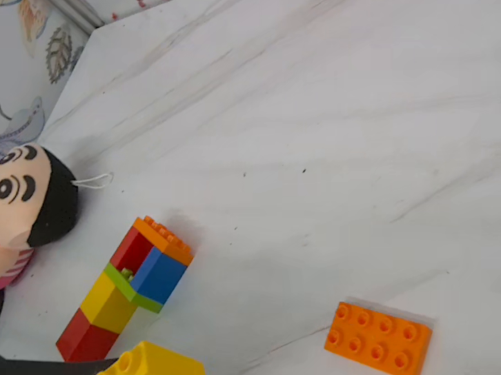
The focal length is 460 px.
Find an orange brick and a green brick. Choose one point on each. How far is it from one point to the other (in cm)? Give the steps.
Orange brick: pixel (370, 336), depth ~ 29.0 cm
Green brick: pixel (140, 302), depth ~ 40.1 cm
Difference across the image ~ 18.5 cm
Depth difference = 40.1 - 29.0 = 11.1 cm
Straight-line distance = sqrt(difference across the image**2 + depth difference**2) = sqrt(18.5**2 + 11.1**2) = 21.6 cm
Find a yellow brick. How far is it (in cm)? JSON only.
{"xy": [149, 371], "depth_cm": 19.2}
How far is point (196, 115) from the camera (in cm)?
51.9
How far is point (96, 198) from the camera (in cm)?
56.2
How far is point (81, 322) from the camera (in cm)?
41.9
